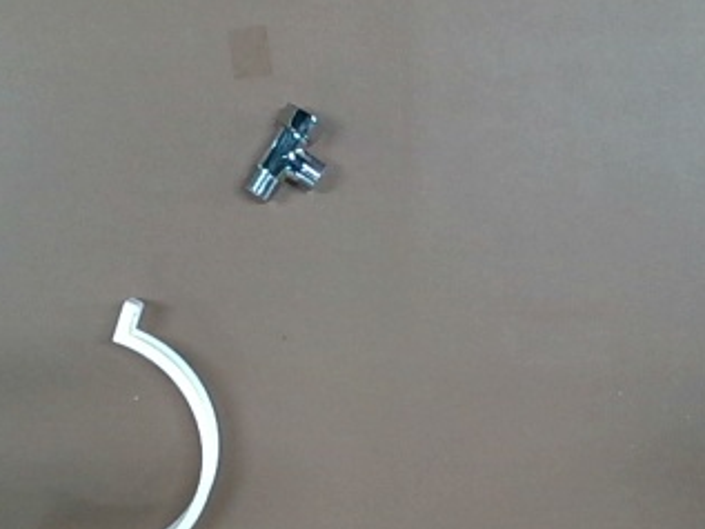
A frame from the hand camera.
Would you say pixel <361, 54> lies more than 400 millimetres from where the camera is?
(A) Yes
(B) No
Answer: (A) Yes
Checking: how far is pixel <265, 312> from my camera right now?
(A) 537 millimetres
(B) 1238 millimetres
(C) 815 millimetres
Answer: (A) 537 millimetres
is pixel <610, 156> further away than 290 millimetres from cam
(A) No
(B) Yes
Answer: (B) Yes
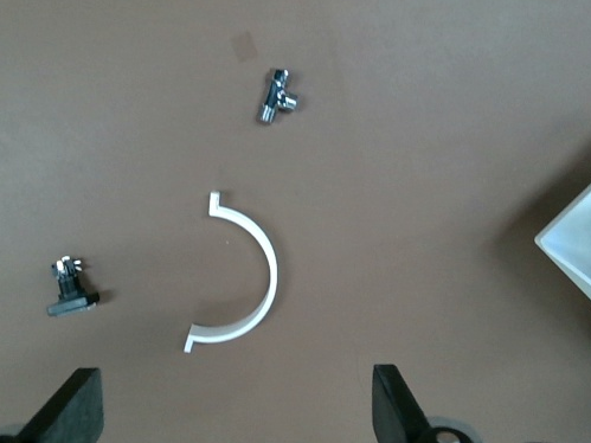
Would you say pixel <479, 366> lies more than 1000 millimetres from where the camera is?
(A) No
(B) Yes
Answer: (A) No
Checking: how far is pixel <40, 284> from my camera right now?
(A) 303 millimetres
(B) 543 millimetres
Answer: (B) 543 millimetres
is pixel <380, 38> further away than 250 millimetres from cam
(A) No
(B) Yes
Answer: (B) Yes
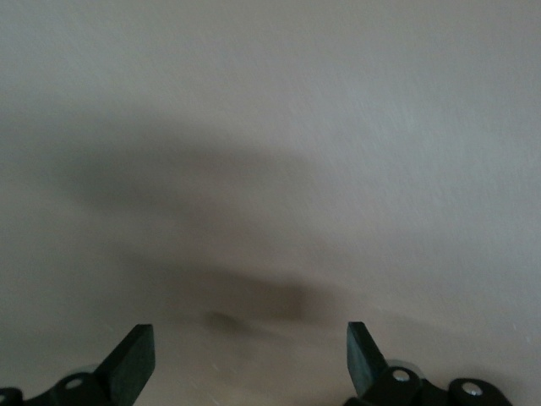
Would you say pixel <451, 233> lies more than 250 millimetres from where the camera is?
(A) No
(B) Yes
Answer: (A) No
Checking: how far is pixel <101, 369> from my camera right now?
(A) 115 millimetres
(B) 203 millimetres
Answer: (A) 115 millimetres
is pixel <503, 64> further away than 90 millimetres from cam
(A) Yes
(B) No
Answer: (A) Yes
